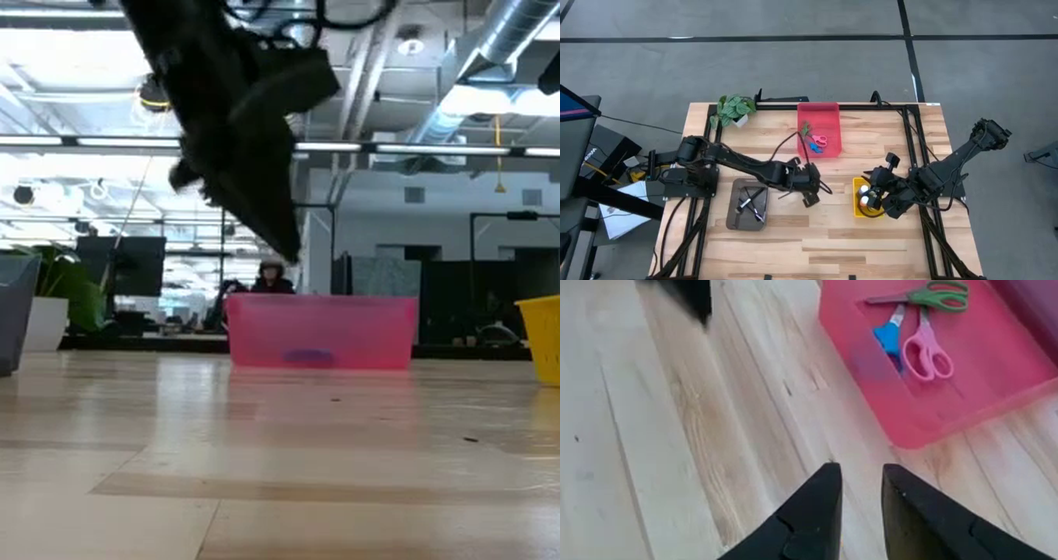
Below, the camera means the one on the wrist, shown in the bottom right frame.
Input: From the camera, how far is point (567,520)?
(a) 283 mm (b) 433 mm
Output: (a)
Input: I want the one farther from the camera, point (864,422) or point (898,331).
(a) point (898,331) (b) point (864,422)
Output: (a)
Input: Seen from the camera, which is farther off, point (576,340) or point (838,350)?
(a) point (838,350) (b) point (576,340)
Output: (a)
